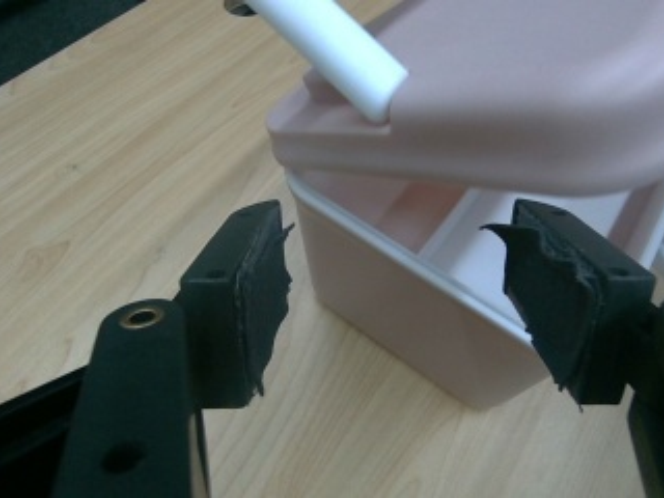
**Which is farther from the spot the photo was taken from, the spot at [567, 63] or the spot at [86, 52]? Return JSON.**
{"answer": "spot at [86, 52]"}

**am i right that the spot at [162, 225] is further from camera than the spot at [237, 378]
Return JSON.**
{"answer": true}

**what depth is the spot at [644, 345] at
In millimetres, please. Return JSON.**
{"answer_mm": 72}

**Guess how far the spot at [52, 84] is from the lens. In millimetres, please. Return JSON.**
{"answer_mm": 425}

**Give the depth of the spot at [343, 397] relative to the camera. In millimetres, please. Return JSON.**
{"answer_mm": 278}

